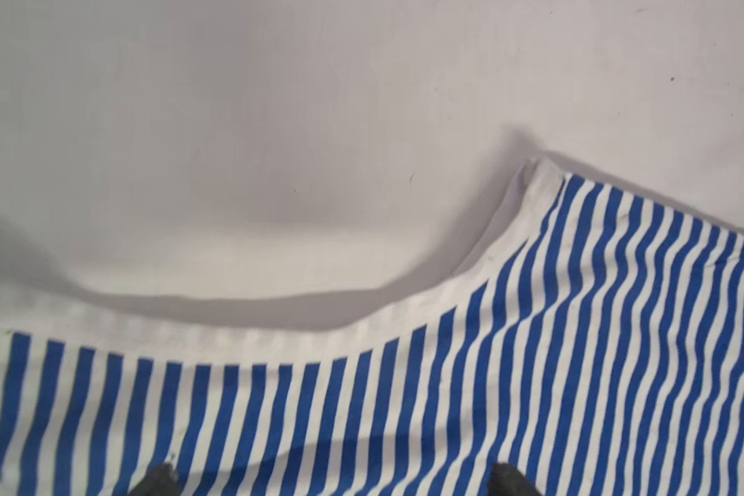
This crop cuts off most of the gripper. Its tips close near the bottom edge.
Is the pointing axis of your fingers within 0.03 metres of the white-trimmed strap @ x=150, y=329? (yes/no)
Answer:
no
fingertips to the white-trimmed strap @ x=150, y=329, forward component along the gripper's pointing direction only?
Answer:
approximately 0.054 metres
